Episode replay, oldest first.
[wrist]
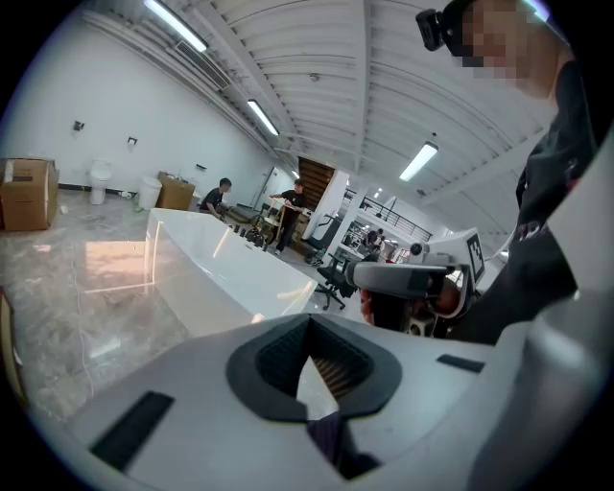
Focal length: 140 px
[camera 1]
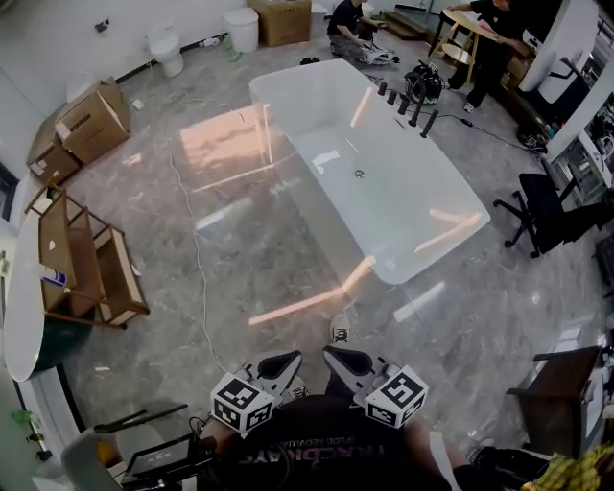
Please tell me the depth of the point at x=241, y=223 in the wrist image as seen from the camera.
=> 3.77m, roughly.
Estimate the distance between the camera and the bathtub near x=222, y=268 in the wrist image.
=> Somewhere near 1.26m.
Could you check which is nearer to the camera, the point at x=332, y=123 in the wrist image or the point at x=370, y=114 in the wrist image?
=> It's the point at x=370, y=114 in the wrist image.
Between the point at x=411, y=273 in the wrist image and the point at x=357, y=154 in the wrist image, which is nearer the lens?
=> The point at x=411, y=273 in the wrist image is closest.
